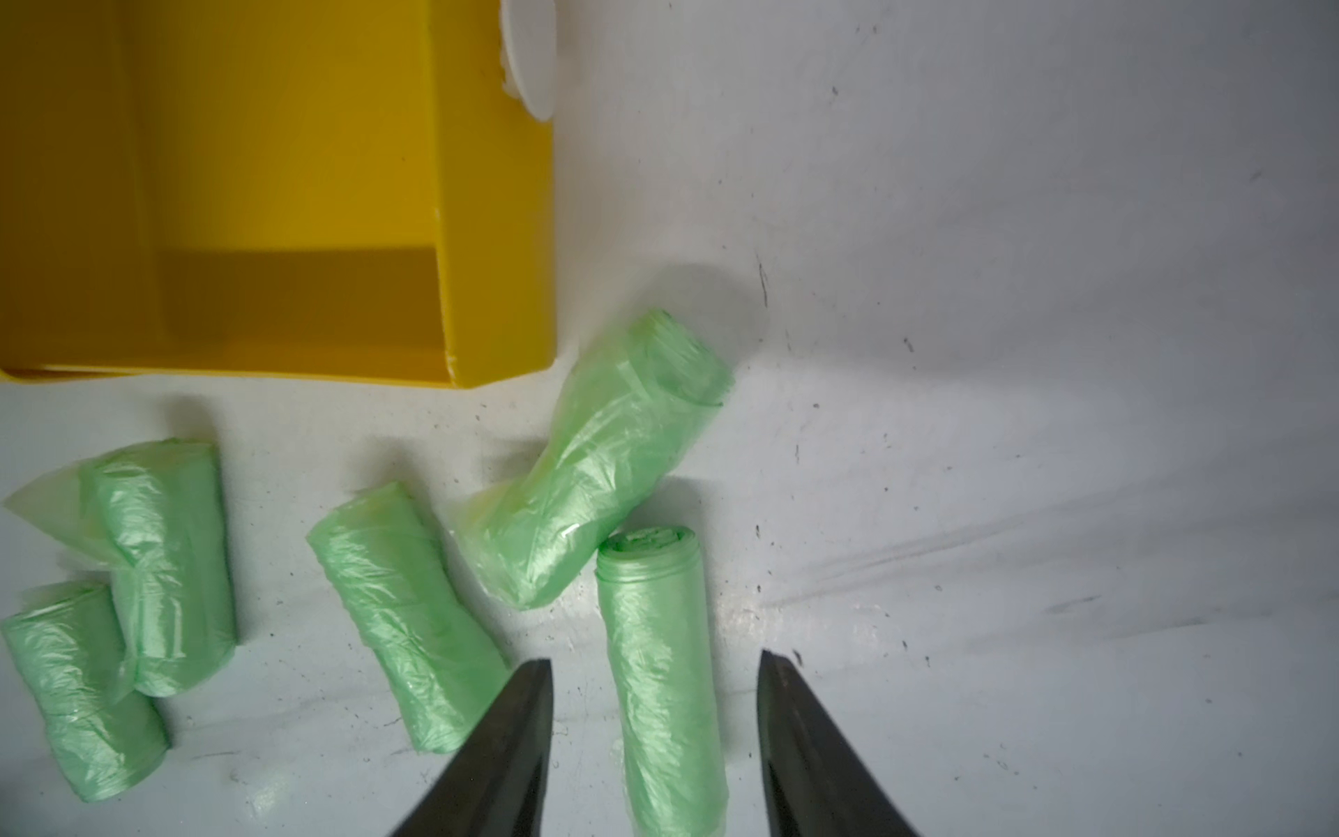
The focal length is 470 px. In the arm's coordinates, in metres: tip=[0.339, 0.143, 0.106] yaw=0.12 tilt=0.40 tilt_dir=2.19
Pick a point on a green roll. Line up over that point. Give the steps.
Green roll: at (648, 565)
Going straight down, the gripper lands at: (698, 547)
Offset right in the image ~ -0.015 m
Offset up in the image ~ -0.003 m
Image right, in the arm's axes = (cos(yaw), sin(yaw)) = (cos(0.12), sin(0.12)) = (0.993, 0.120)
Image up, in the arm's axes = (-sin(yaw), cos(yaw)) = (-0.120, 0.993)
Move = offset right * image right + offset up * image up = -0.015 * (0.993, 0.120) + (-0.003) * (-0.120, 0.993) = (-0.015, -0.005) m
New position = tip + move = (0.339, 0.143) + (-0.015, -0.005) = (0.324, 0.138) m
Length of the move = sqrt((-0.015)**2 + (-0.005)**2) = 0.016 m
Lined up before moving (within 0.02 m)? 0.016 < 0.02, so yes
